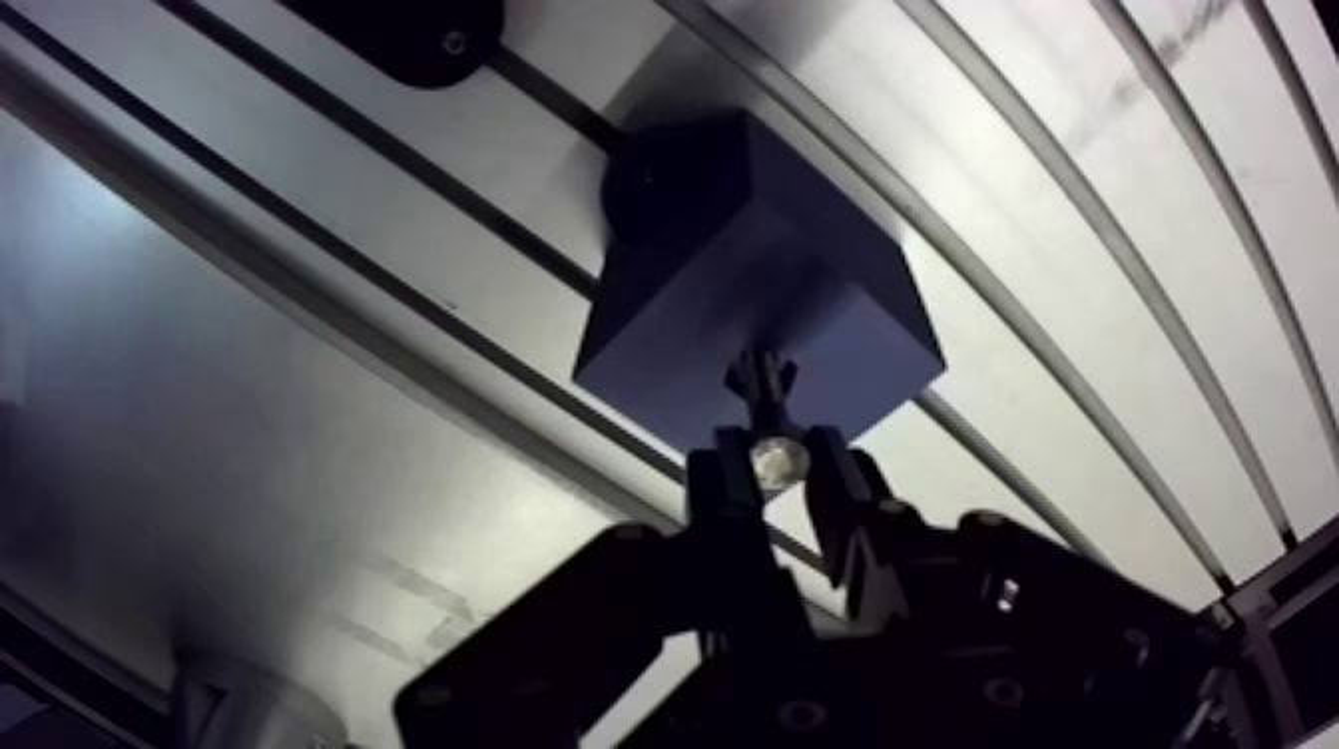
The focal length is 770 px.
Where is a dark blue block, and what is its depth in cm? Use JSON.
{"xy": [750, 263], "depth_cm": 18.5}
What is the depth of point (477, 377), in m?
0.309
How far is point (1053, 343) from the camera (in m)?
0.275
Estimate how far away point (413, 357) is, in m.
0.305
